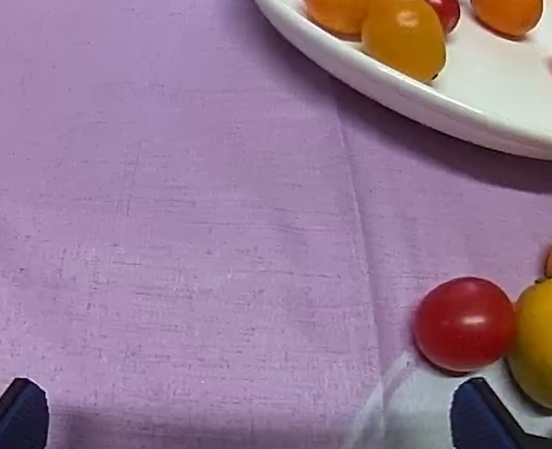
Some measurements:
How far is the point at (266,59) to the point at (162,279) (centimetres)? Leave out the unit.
12.1
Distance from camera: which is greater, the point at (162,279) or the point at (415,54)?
point at (415,54)
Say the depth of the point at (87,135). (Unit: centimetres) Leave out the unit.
18.5
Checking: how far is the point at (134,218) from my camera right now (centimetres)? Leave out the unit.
16.7
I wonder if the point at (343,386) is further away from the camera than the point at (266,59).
no
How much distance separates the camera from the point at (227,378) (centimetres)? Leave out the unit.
14.0
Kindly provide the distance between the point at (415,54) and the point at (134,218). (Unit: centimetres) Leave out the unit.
13.2
